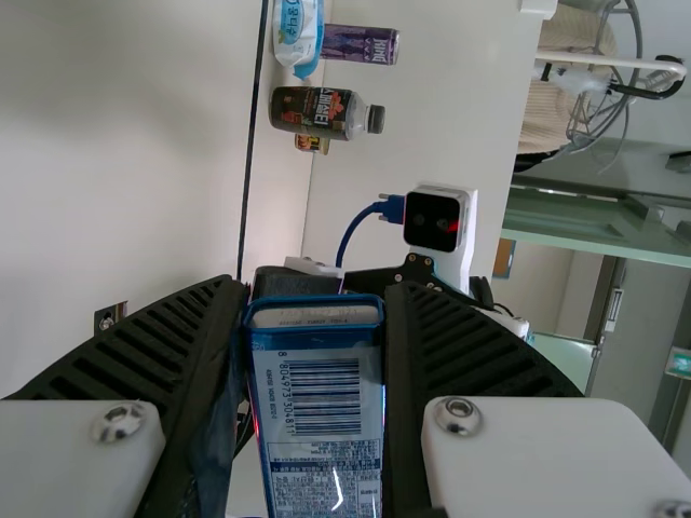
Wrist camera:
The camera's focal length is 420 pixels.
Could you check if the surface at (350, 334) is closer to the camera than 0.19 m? Yes
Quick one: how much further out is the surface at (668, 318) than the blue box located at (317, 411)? 1.98 m
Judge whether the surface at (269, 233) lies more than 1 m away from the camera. No
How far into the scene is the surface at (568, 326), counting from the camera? 2.47 m
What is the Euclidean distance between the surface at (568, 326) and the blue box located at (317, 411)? 2.73 m
